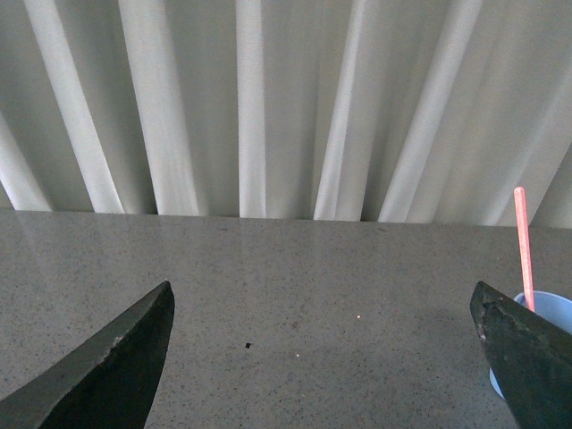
gripper to the blue cup @ (552, 307): go left or go right?
right
In the direction the gripper is pointing, how far off is the blue cup @ (552, 307)? [cm]
17.8 cm
